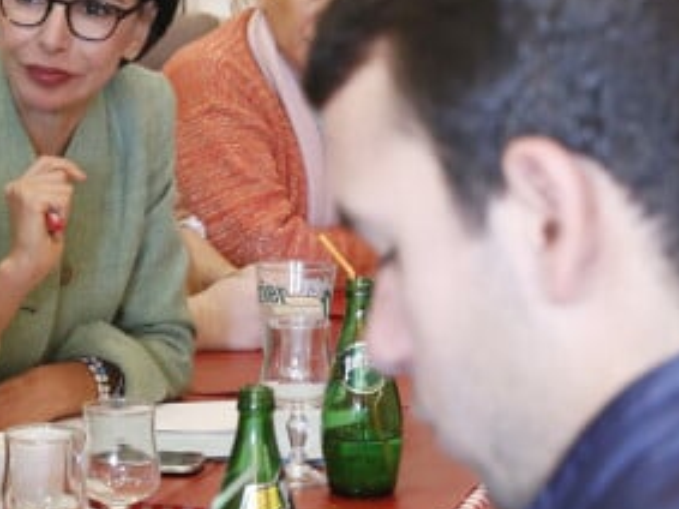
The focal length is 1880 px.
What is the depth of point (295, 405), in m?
2.26
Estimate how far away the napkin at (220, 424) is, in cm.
220.3
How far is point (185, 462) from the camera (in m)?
2.13
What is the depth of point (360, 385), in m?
2.03
